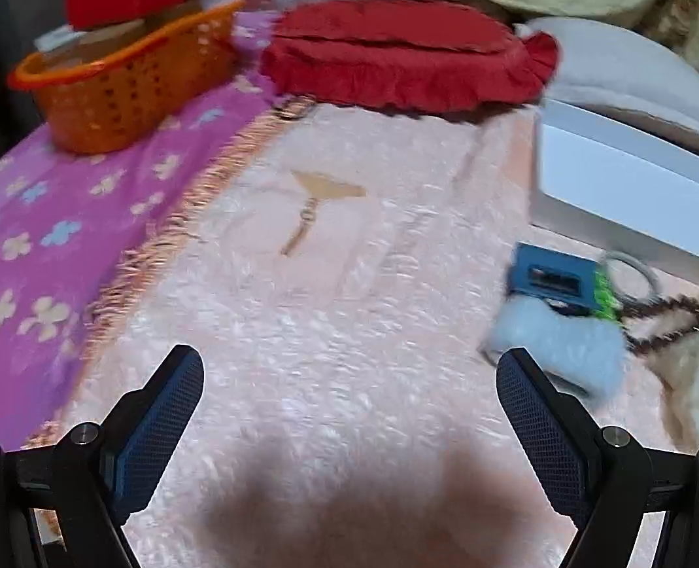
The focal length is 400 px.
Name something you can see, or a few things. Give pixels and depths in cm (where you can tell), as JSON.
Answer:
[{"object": "blue case", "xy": [552, 277], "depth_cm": 23.8}, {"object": "shallow white box", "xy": [650, 195], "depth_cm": 32.8}, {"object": "orange basket", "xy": [133, 84], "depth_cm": 34.9}, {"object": "purple flowered sheet", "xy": [29, 241], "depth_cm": 29.0}, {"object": "brown bead string", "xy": [669, 319]}]

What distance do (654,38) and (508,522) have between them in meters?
1.090

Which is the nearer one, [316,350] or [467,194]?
[316,350]

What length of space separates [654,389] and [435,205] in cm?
21.5

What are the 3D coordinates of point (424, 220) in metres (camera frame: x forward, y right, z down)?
(0.297, 0.056, -0.047)

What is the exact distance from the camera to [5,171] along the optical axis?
1.221 feet

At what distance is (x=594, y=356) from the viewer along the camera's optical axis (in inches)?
7.37

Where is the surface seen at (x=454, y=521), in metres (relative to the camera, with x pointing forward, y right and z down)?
(0.165, 0.050, 0.115)

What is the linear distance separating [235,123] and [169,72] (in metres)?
0.116

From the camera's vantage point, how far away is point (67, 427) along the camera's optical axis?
0.184 metres

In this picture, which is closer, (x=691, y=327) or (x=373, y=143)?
(x=691, y=327)

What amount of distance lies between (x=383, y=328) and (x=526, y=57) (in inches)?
15.71

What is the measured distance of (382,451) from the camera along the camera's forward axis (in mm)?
190

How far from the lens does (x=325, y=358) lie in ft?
0.735

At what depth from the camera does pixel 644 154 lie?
0.363m

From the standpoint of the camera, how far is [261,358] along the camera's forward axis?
223 mm

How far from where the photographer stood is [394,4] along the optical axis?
433 millimetres

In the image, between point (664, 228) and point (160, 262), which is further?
point (664, 228)
